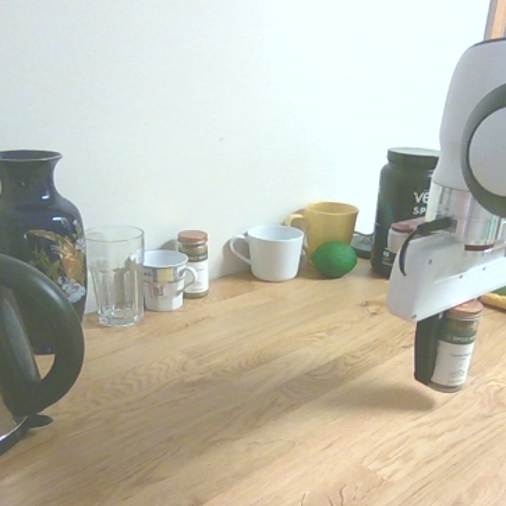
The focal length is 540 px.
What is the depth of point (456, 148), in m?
0.511
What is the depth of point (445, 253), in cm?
52.8
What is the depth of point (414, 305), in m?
0.529
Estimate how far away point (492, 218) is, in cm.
52.1
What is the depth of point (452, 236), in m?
0.542
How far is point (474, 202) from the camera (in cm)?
51.6
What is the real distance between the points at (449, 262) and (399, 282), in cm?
5.9
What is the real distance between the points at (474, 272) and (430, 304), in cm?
7.5
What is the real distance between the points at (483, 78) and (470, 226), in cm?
13.1
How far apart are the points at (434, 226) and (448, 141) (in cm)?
8.1
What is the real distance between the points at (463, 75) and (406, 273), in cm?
18.5
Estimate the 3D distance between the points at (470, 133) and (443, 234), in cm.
14.5
